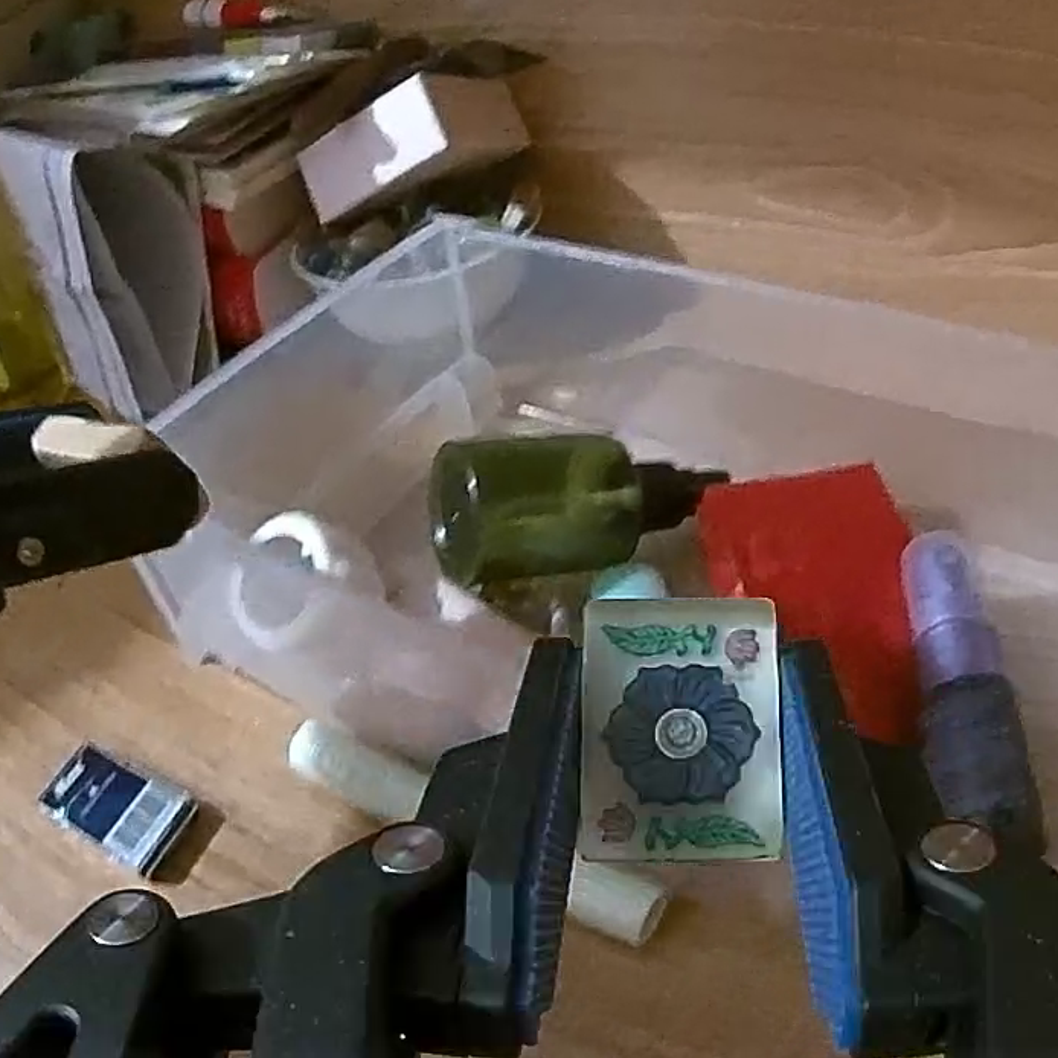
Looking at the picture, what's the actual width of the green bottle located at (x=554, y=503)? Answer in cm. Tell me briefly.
My estimate is 3.9 centimetres.

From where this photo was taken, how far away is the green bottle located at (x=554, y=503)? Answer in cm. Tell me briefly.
I'd estimate 26.0 centimetres.

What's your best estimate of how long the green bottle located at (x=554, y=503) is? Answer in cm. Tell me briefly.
close to 9.1 centimetres

